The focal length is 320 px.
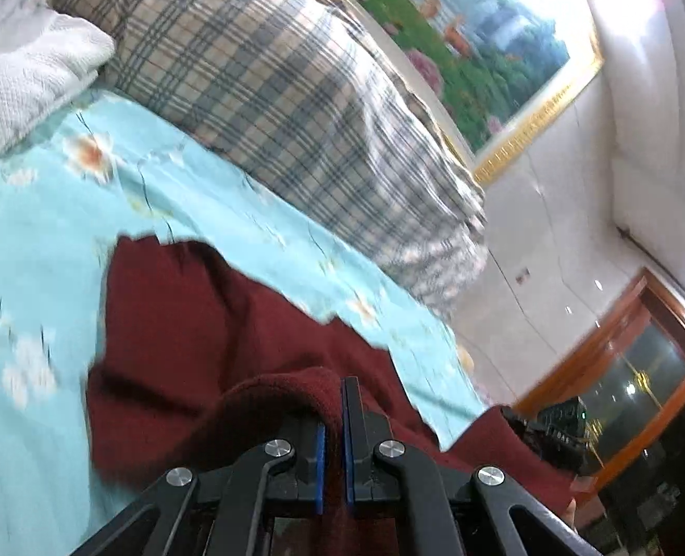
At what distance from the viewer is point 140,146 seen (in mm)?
404

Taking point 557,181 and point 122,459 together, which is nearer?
point 122,459

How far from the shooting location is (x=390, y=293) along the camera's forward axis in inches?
34.53

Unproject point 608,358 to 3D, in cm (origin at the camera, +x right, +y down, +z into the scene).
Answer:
(186.4, 51.3, 162.0)

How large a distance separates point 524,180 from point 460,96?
1.837ft

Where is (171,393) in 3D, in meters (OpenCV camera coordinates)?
(-0.131, 0.086, 0.210)

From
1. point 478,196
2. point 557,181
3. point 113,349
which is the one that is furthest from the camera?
point 557,181

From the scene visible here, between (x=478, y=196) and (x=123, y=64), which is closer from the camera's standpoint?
(x=123, y=64)

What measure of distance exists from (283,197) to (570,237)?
180.1 centimetres

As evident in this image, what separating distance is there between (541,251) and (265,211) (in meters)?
1.62

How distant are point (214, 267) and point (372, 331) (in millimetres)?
393

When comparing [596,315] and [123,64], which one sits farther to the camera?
[596,315]

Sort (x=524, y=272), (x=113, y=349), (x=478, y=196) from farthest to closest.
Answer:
(x=524, y=272), (x=478, y=196), (x=113, y=349)

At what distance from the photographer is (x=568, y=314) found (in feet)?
6.02

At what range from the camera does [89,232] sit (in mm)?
256

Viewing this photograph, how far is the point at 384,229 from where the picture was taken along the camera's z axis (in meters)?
0.84

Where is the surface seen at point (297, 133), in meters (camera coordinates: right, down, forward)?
(-0.087, -0.288, 0.590)

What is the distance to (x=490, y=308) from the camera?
171.8 centimetres

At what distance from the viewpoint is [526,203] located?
1.33m

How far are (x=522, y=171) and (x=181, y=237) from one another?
4.428 feet

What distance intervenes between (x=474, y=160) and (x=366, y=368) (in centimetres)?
96.3

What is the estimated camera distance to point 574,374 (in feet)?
5.66

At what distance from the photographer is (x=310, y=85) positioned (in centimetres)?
53.4
